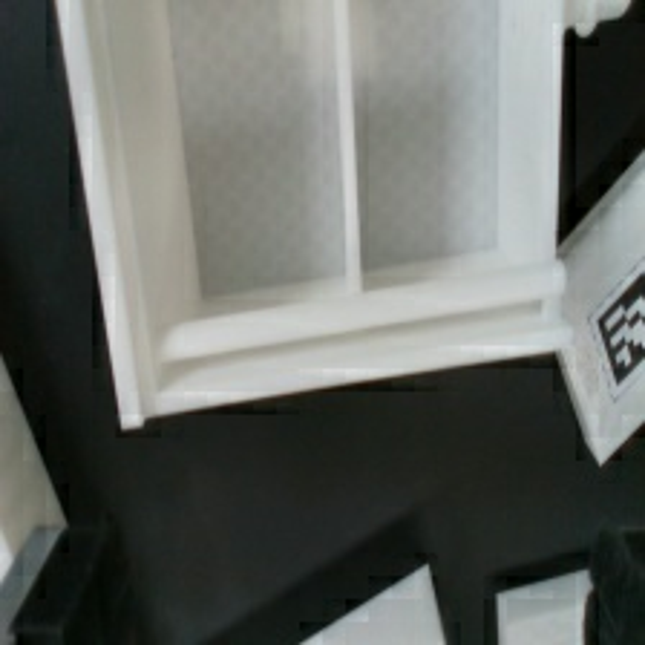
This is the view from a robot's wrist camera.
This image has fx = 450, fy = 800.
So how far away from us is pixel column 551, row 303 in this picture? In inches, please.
5.4
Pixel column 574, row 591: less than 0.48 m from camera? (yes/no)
yes
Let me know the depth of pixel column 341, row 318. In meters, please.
0.138
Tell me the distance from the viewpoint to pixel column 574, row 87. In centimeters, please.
17.7
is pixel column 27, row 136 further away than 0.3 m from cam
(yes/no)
no
